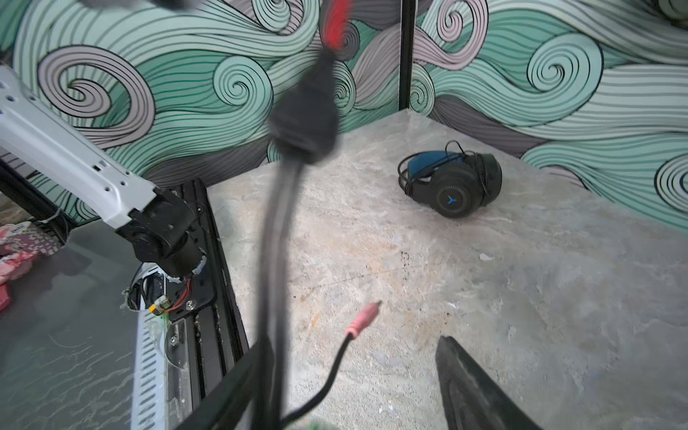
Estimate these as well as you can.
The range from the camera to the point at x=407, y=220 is 19.9 inches.
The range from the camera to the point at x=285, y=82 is 26.9 inches.
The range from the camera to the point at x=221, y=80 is 23.8 inches.
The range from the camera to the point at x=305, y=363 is 13.2 inches.
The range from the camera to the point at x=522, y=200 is 20.4 inches.
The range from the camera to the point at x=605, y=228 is 17.7 inches.
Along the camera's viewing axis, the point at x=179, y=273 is 16.7 inches out.
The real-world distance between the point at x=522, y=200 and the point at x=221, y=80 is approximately 29.5 inches.
